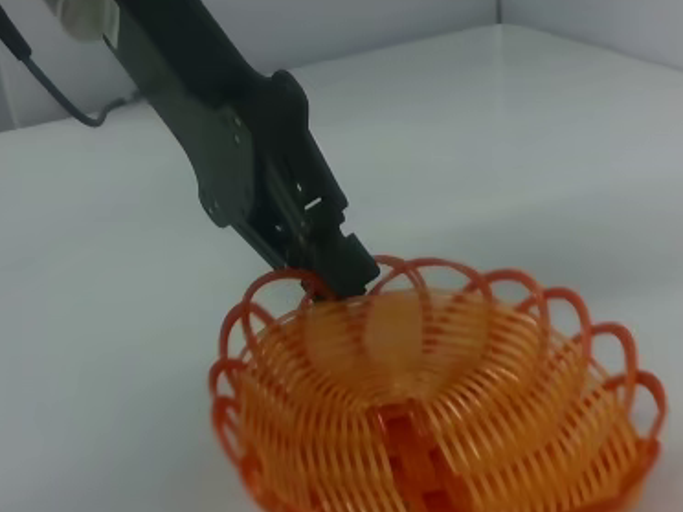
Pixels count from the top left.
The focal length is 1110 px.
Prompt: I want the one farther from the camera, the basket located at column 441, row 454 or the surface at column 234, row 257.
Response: surface at column 234, row 257

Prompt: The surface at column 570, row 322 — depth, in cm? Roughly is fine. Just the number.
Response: 45

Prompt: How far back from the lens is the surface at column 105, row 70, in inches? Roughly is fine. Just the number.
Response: 32

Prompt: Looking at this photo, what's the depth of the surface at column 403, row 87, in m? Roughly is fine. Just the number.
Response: 0.79

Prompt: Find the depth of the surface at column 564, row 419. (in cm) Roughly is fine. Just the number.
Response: 35

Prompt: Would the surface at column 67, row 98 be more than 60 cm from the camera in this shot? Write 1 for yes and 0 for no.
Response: 1

